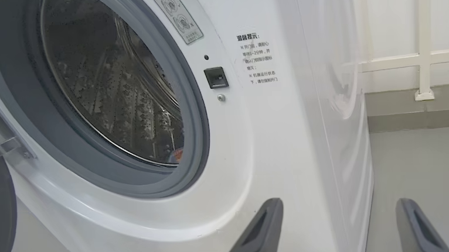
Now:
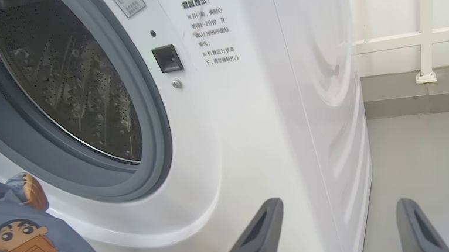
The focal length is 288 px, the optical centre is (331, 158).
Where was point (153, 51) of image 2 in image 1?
[205, 71]
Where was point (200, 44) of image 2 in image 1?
[248, 68]
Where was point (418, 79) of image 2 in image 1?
[417, 96]
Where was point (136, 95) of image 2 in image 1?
[184, 106]
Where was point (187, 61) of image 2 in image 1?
[234, 80]
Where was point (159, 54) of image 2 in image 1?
[209, 74]
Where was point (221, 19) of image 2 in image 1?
[267, 50]
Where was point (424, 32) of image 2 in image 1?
[423, 54]
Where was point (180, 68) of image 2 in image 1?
[226, 85]
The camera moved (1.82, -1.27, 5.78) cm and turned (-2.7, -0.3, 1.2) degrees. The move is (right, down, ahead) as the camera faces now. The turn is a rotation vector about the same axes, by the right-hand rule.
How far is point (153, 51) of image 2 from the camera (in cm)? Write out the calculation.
Match in image 1: (205, 71)
Lens distortion: small
Without the rotation = (205, 71) rotated by (2.7, 0.3, -1.2) degrees = (203, 59)
Parallax in x = 203 - 153 = 50 px
Pixels from centre = 203 - 331 = -128 px
Depth = (focal length * move right - pixels from centre * move ahead) / parallax = (288 * 1.82 - (-128) * 5.78) / 50 = (524.16 - (-739.84)) / 50 = 1264 / 50 = 25.3 cm
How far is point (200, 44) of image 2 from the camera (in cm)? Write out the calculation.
Match in image 1: (248, 68)
Lens distortion: small
Without the rotation = (248, 68) rotated by (2.7, 0.3, -1.2) degrees = (246, 55)
Parallax in x = 246 - 200 = 46 px
Pixels from centre = 246 - 331 = -85 px
Depth = (focal length * move right - pixels from centre * move ahead) / parallax = (288 * 1.82 - (-85) * 5.78) / 46 = (524.16 - (-491.3)) / 46 = 1015.46 / 46 = 22.1 cm
